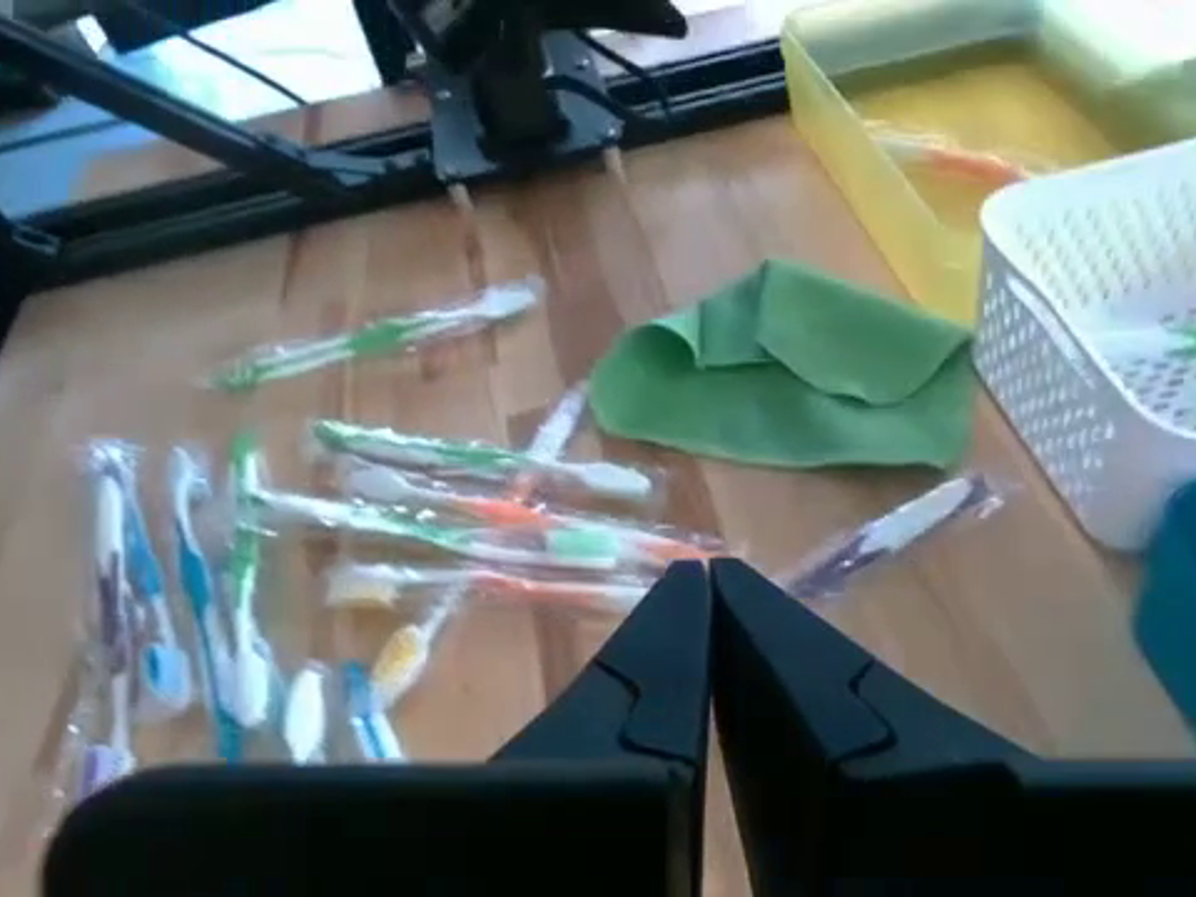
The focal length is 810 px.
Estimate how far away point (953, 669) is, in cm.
30.1
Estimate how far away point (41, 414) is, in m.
0.46
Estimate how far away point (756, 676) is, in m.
0.08
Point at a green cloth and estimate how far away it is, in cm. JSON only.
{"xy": [801, 374], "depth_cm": 38.9}
